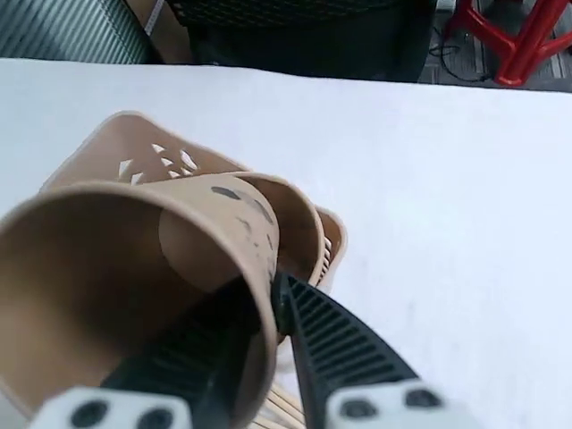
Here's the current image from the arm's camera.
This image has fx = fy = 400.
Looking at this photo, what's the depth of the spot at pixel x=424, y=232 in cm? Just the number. 35.1
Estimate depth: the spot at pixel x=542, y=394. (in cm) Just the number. 29.6
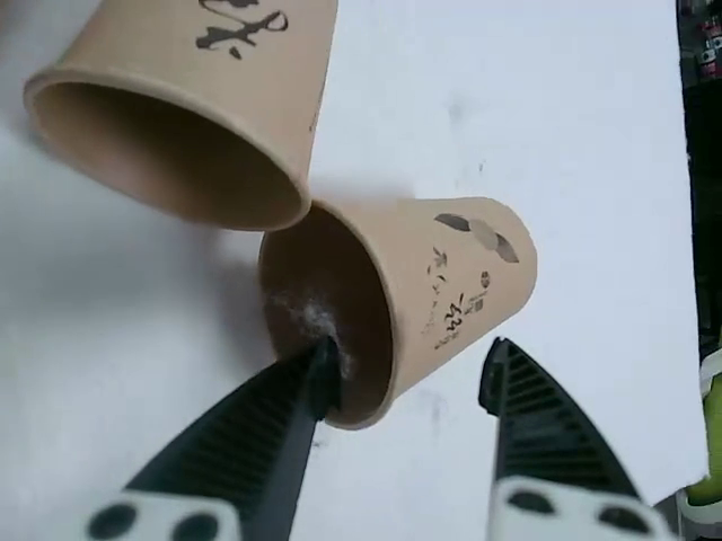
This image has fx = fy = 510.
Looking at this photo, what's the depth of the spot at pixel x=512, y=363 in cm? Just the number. 11.3
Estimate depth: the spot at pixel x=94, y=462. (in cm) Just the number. 16.4
